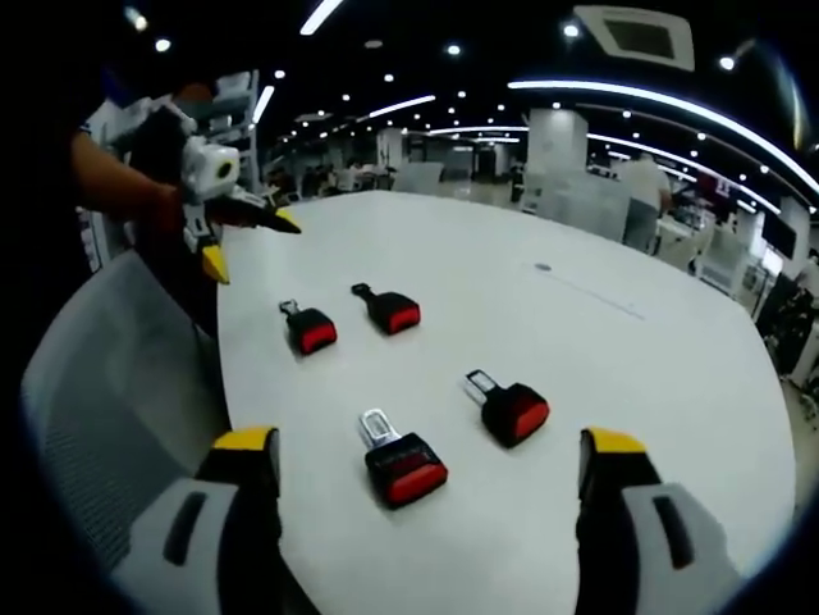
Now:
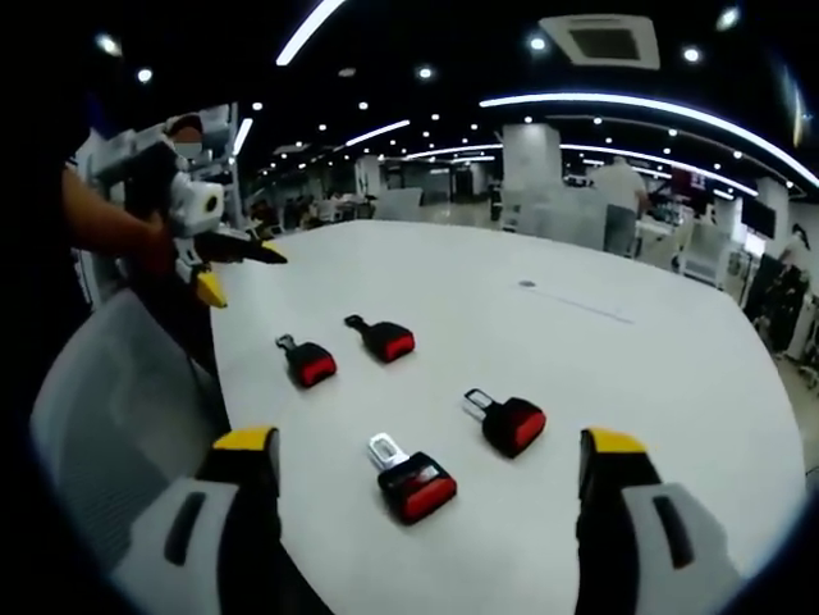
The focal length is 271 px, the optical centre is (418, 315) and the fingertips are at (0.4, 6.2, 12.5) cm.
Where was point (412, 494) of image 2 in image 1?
[400, 477]
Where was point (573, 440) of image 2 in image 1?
[573, 439]
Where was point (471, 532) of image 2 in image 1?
[461, 522]
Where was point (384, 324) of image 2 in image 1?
[391, 295]
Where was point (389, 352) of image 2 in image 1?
[393, 324]
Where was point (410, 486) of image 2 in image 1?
[398, 468]
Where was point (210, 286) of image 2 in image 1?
[215, 264]
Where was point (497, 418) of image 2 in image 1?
[497, 404]
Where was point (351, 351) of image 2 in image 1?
[354, 320]
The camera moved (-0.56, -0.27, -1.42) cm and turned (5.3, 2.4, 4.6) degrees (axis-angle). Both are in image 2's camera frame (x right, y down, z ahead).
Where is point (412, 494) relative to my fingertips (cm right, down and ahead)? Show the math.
In image 1: (400, 477)
Lens distortion: too large to triangulate
Estimated depth ≈ 16.1 cm
Right of the camera ≈ -0.5 cm
Down from the camera ≈ 12.6 cm
Offset = (right, down, depth) − fingertips = (-0.5, 12.6, 16.1) − (0.4, 6.2, 12.5) = (-0.9, 6.4, 3.6) cm
Would the fingertips close on that exact spot? no
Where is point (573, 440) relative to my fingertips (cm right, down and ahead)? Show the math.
In image 1: (573, 439)
Lens distortion: too large to triangulate
Estimated depth ≈ 21.2 cm
Right of the camera ≈ 15.1 cm
Down from the camera ≈ 12.2 cm
Offset = (right, down, depth) − fingertips = (15.1, 12.2, 21.2) − (0.4, 6.2, 12.5) = (14.7, 6.0, 8.7) cm
Would the fingertips close on that exact spot? no
